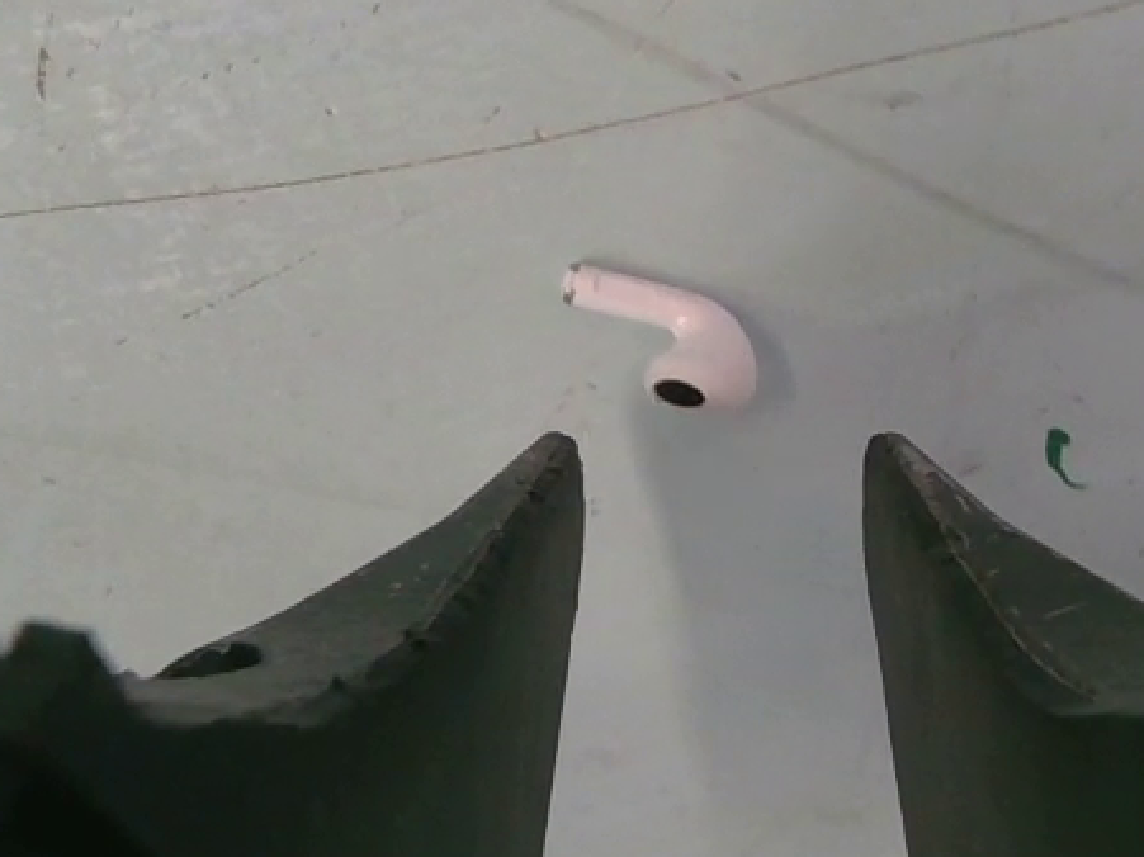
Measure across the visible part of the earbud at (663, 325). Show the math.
Actual size ≈ 2.9 cm
Edge pixels: (610, 272), (742, 405)
Size in the image = √((742 − 610)² + (405 − 272)²) = 187 px
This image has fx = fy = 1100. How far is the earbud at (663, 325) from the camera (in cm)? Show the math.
Depth = focal length × actual size ÷ size in the image = 1100 × 2.9 ÷ 187 = 17.1 cm
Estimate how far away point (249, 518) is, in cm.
16.9
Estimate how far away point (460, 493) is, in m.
0.171
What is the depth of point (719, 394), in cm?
16.9
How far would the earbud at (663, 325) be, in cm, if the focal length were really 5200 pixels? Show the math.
Depth = focal length × actual size ÷ size in the image = 5200 × 2.9 ÷ 187 = 80.6 cm
